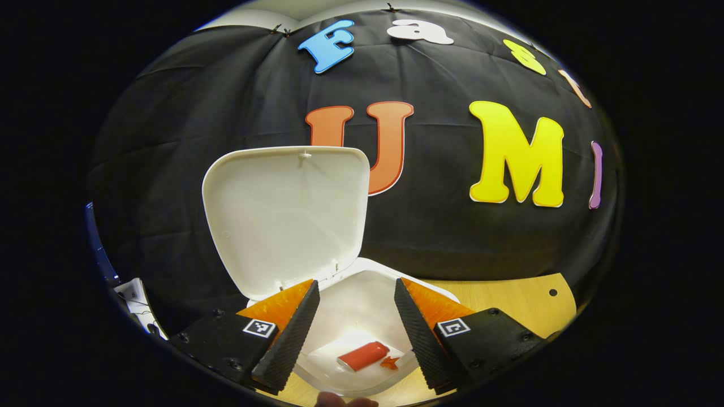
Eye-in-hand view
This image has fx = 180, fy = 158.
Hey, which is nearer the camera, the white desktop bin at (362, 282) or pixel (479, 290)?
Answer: the white desktop bin at (362, 282)
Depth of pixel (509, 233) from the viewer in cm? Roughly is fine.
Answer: approx. 37 centimeters
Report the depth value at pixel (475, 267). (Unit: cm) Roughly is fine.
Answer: approx. 44 centimeters
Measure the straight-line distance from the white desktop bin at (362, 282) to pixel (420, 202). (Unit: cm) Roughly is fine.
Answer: approx. 26 centimeters
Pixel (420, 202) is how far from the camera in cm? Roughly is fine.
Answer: approx. 43 centimeters
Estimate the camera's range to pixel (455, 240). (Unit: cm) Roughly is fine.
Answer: approx. 42 centimeters
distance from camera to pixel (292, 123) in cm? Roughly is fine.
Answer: approx. 47 centimeters
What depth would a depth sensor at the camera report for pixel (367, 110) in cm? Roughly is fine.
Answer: approx. 40 centimeters
